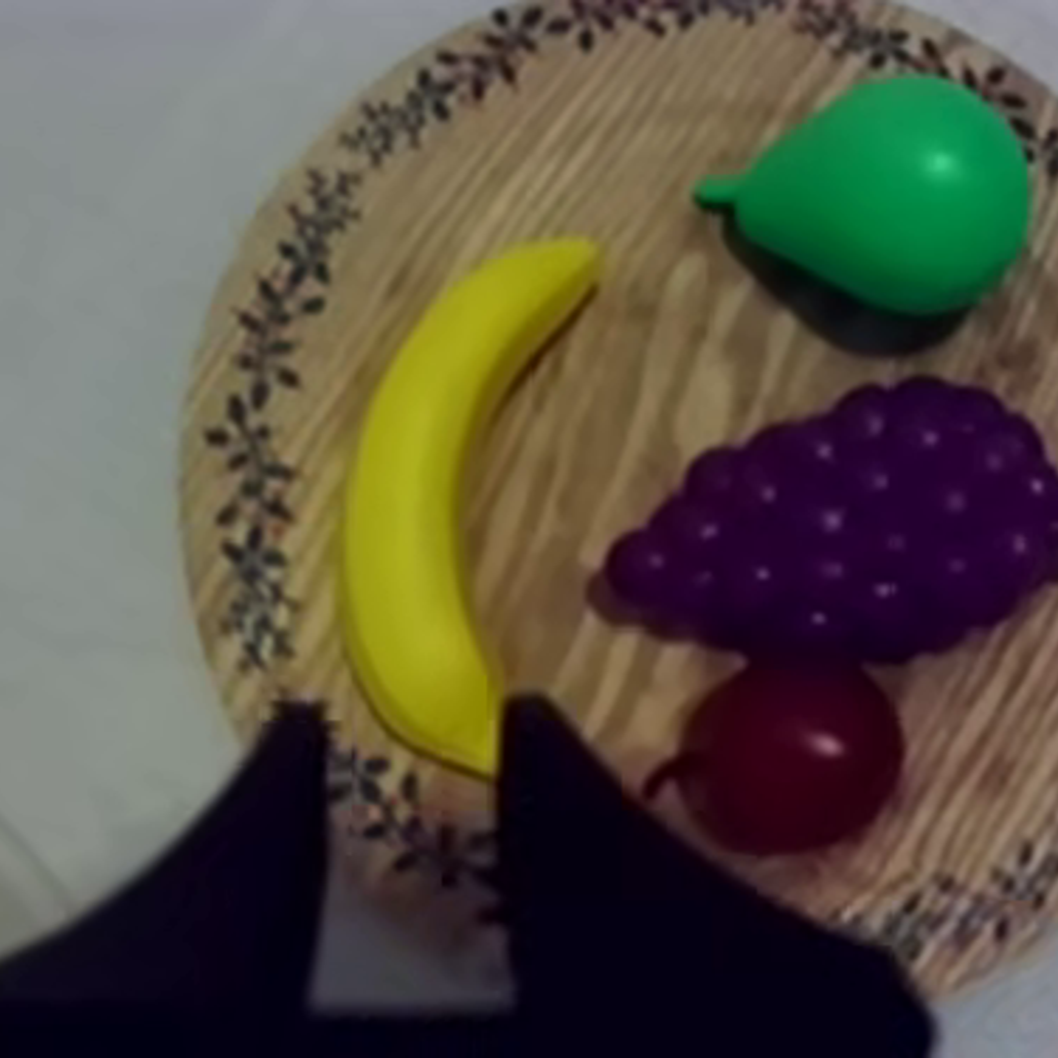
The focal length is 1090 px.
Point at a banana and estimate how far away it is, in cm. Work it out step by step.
Pixel: (420, 657)
Edge pixels: (397, 739), (498, 254)
Size in the image = √((498 − 397)² + (739 − 254)²) = 495 px
Physical size ≈ 13.4 cm
Depth = focal length × physical size ÷ size in the image = 1090 × 13.4 ÷ 495 = 29.5 cm
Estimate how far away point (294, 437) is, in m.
0.317
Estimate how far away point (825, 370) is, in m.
0.299
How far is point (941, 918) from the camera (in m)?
0.255
